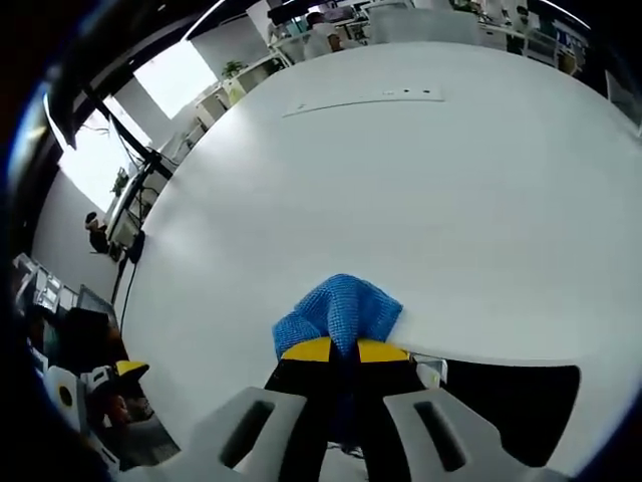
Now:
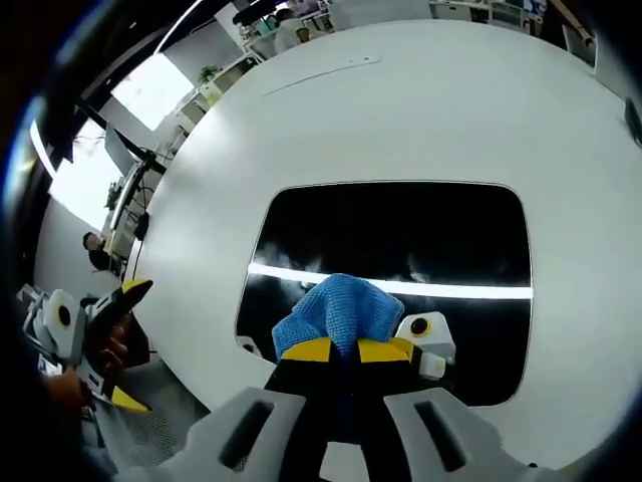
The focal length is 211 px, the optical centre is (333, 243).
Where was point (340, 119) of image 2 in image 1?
[401, 205]
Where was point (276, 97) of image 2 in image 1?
[303, 125]
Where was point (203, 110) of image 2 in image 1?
[223, 106]
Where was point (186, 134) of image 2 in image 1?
[203, 127]
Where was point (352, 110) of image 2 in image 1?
[418, 191]
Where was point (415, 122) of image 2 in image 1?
[504, 243]
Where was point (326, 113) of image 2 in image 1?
[378, 184]
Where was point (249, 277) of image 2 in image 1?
hidden
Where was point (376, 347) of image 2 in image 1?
on the gripper
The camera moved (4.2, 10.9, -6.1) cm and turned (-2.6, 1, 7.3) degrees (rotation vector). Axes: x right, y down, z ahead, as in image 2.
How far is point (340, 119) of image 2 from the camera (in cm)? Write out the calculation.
Match in image 1: (401, 205)
Lens distortion: too large to triangulate
Depth by eye ~ 23.4 cm
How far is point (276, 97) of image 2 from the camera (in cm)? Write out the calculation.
Match in image 1: (303, 125)
Lens distortion: too large to triangulate
Depth by eye ~ 35.8 cm
